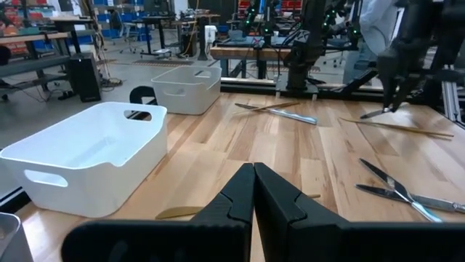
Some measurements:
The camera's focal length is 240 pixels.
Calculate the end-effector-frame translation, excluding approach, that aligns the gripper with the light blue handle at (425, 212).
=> Right: 233 mm, then down: 140 mm.
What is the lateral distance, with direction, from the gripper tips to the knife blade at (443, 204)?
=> Right: 269 mm.
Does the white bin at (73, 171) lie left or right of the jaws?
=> Left.
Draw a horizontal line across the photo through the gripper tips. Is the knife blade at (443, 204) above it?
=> No.
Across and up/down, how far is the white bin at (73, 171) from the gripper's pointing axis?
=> Left: 185 mm, then down: 70 mm.
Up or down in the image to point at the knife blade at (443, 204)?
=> Down.
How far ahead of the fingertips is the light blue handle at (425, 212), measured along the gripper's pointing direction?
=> Approx. 148 mm.
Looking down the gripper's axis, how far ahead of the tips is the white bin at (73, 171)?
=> Approx. 127 mm.
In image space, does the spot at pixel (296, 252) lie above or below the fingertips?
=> Below.
